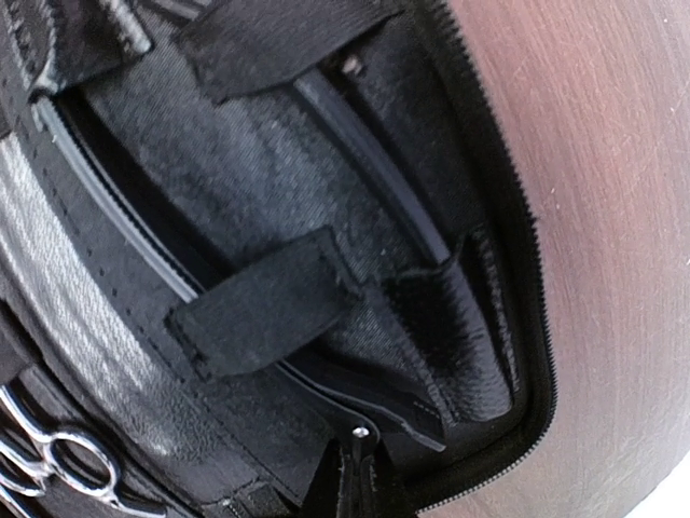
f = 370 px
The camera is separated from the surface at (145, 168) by 6.6 cm.
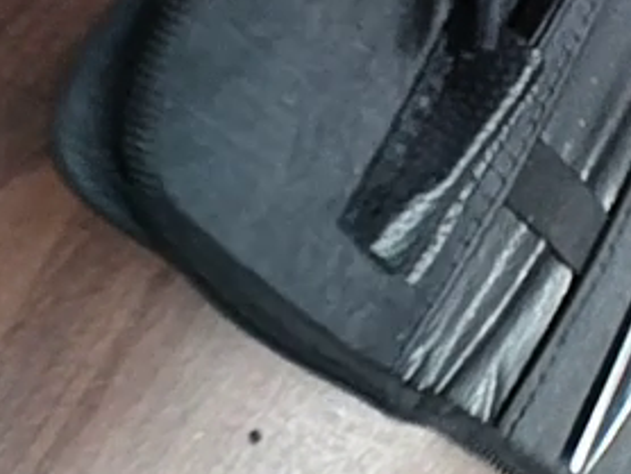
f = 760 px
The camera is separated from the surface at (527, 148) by 16.8 cm.
